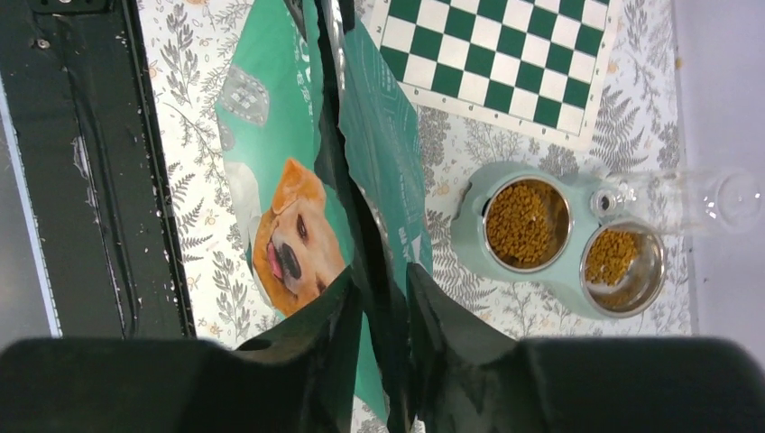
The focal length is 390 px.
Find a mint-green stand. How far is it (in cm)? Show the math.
Pixel: (495, 175)
Opposite edges: (451, 222), (586, 245)
Size in the image = √((586 - 451)² + (245 - 222)²) = 137 px
Actual size ≈ 17.2 cm
Depth = focal length · actual size / size in the image = 390 · 17.2 / 137 = 49.0 cm
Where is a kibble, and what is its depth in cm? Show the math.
Pixel: (519, 230)
Opposite edges: (517, 266), (519, 182)
Size in the image = √((519 - 517)² + (266 - 182)²) = 84 px
Actual size ≈ 10.7 cm
Depth = focal length · actual size / size in the image = 390 · 10.7 / 84 = 49.7 cm
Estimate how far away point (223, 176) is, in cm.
44.8
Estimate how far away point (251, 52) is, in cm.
21.3
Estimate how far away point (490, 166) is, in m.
0.509
